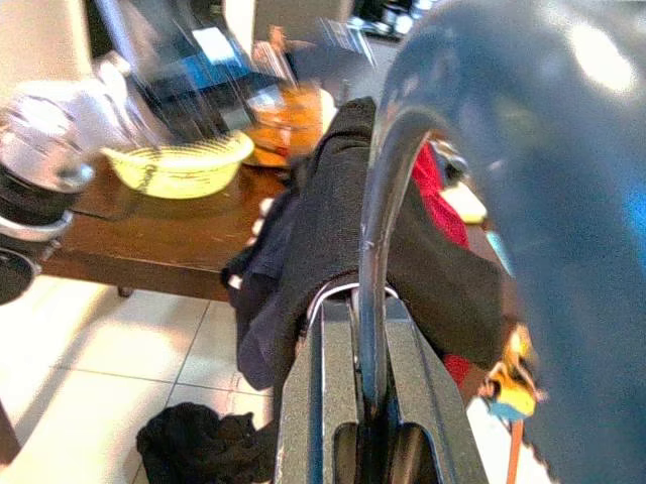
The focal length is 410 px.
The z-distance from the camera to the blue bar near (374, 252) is 0.068 m.
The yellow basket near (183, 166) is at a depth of 0.736 m.
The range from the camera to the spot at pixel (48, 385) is 1.080 m.
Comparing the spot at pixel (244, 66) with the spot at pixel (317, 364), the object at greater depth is the spot at pixel (244, 66).
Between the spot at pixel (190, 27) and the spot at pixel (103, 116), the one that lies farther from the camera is the spot at pixel (103, 116).
